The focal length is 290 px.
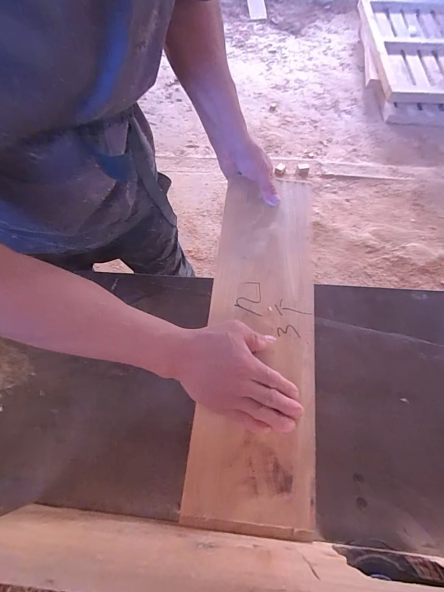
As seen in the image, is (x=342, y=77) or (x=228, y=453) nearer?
(x=228, y=453)

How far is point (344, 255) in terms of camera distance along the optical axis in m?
1.42

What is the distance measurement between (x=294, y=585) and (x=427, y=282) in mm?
1530

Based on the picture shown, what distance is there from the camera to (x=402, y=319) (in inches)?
17.73

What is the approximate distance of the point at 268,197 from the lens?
50.5 cm

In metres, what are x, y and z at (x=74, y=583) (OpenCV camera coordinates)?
(-0.113, 0.221, 0.226)

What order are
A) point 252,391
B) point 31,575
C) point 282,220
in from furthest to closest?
point 282,220
point 252,391
point 31,575

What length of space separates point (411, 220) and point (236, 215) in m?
1.47

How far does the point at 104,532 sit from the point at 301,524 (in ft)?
0.69

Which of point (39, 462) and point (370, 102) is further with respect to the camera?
point (370, 102)

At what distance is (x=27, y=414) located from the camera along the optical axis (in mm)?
381

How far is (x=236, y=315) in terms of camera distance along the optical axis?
16.86 inches

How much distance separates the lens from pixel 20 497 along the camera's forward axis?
1.141ft

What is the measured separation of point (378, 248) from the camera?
1445mm

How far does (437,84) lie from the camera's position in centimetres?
200.9

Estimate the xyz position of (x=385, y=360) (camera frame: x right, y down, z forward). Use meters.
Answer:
(0.242, 0.095, 0.432)

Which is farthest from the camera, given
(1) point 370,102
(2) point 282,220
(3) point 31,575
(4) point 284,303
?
(1) point 370,102

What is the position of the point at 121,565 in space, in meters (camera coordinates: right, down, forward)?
(-0.084, 0.224, 0.243)

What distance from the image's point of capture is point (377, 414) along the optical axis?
1.326 feet

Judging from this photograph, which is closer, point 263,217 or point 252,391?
point 252,391

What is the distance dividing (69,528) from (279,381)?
266mm

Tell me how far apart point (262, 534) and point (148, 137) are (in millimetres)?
622

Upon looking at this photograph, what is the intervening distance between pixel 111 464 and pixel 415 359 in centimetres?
44.2
